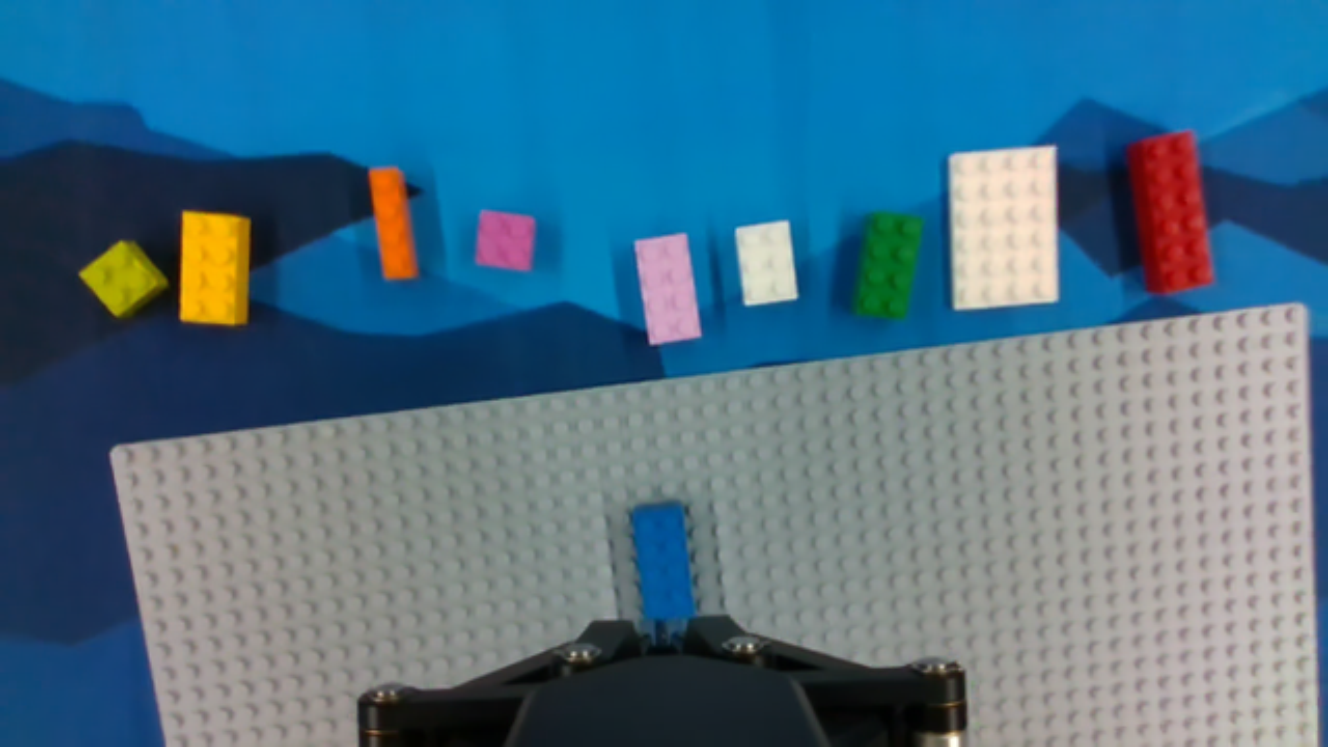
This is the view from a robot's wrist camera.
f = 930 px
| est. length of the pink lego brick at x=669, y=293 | 33mm |
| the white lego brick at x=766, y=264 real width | 17mm |
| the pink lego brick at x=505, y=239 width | 16mm |
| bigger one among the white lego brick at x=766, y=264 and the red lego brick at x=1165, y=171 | The red lego brick |
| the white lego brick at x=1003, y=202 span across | 33mm |
